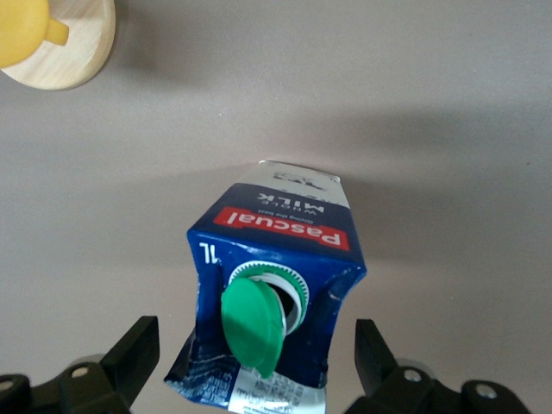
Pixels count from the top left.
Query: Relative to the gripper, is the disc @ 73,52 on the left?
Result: Yes.
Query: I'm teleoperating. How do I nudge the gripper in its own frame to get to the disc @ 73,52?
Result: Left 6.6 in / up 7.4 in / forward 5.5 in.
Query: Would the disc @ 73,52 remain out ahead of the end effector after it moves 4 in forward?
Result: Yes.
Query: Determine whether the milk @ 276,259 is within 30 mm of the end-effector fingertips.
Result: No.
